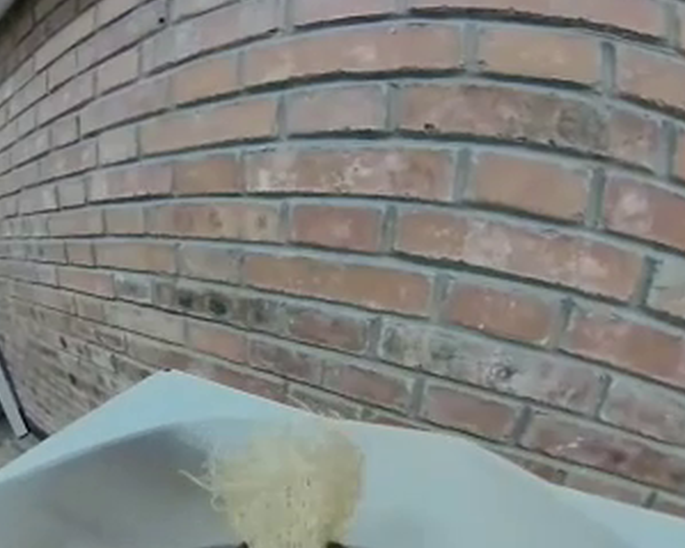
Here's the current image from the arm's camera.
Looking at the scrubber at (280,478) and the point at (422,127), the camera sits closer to the scrubber at (280,478).
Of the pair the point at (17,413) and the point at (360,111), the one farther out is the point at (17,413).
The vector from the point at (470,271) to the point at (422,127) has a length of 14.4 centimeters.
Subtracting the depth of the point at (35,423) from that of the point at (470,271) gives -70.7 centimeters.
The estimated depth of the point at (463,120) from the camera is 32.3 centimeters.
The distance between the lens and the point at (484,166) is 32.5 centimeters.
